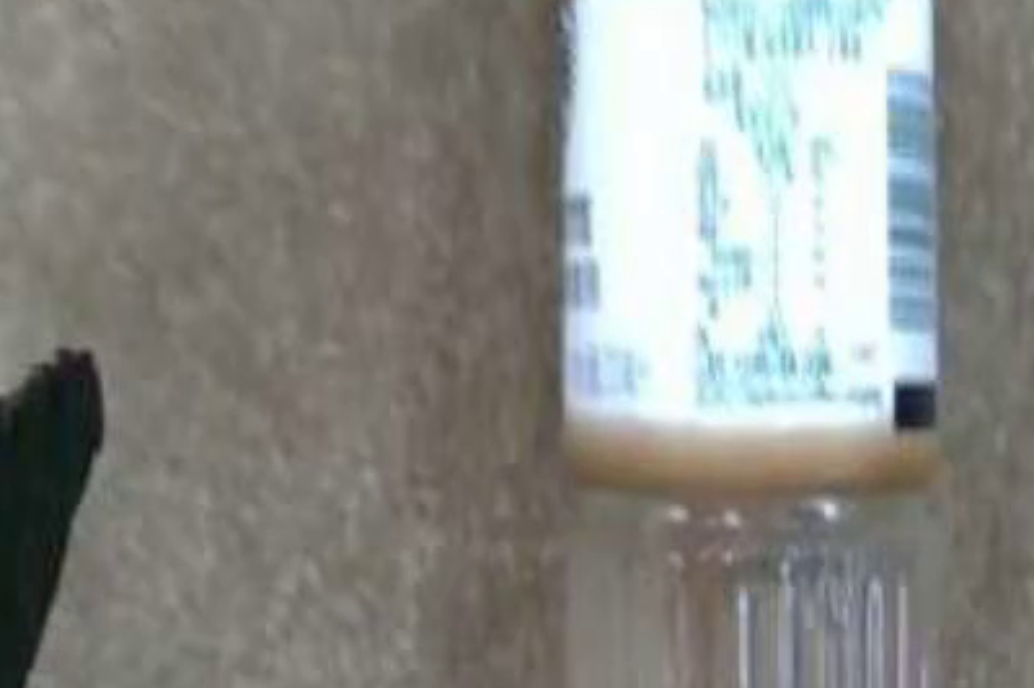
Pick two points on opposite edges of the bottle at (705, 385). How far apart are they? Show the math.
True span ≈ 5.3 cm
Edge pixels: (564, 385), (934, 385)
Span in the image = 934 - 564 = 370 px
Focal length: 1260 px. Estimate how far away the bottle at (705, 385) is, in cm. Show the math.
Distance from the camera = focal length * true span / span in the image = 1260 * 5.3 / 370 = 18.0 cm
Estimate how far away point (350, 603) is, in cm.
21.9
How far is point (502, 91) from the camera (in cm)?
21.9
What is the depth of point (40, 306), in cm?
20.8
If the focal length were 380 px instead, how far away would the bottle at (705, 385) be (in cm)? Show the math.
Distance from the camera = focal length * true span / span in the image = 380 * 5.3 / 370 = 5.4 cm
